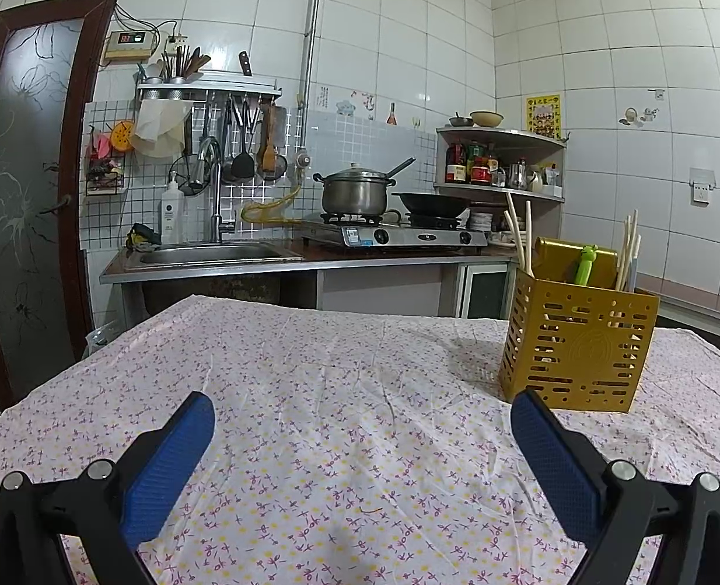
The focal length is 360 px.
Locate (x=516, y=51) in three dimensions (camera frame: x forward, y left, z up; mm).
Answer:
(1825, -1031, 1598)

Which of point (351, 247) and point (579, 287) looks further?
point (351, 247)

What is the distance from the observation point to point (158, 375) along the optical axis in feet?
1.057

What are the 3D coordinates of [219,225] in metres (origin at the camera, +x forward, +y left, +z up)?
(1.266, 0.529, 0.251)

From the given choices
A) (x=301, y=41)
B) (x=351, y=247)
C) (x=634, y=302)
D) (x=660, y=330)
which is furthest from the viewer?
(x=301, y=41)

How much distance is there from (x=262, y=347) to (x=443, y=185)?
172.4 centimetres

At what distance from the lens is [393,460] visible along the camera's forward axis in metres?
0.244

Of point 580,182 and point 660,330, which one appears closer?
point 660,330

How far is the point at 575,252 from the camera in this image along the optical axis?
35.3 cm

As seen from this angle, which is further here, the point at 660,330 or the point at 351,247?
the point at 351,247

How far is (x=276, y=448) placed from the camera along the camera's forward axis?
24.6 cm

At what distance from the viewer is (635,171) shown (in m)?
1.358

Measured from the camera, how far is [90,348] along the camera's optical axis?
103.3 centimetres

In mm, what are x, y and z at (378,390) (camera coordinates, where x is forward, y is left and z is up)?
(342, -18, -96)

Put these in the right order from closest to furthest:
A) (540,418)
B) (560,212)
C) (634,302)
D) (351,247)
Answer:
(540,418), (634,302), (351,247), (560,212)

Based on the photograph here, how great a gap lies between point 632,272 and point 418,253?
0.974 metres

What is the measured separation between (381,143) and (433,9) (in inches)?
40.44

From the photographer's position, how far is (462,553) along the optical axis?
160 mm

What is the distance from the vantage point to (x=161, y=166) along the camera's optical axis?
1.211 m

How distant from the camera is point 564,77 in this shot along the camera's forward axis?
158.9cm

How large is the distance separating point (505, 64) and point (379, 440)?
2530 millimetres

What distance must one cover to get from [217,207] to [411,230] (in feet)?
2.377

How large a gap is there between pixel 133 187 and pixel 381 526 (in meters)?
1.451
